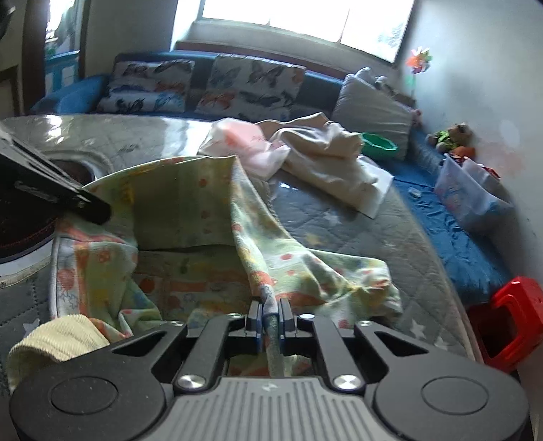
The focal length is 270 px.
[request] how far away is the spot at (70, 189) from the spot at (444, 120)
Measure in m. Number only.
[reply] 2.25
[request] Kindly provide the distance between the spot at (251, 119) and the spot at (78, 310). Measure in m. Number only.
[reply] 1.70
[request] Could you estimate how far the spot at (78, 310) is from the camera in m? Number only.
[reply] 0.12
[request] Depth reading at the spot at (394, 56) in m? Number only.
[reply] 2.30
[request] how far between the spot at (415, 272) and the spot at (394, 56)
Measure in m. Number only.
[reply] 2.99
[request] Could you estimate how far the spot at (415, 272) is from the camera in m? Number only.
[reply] 0.31
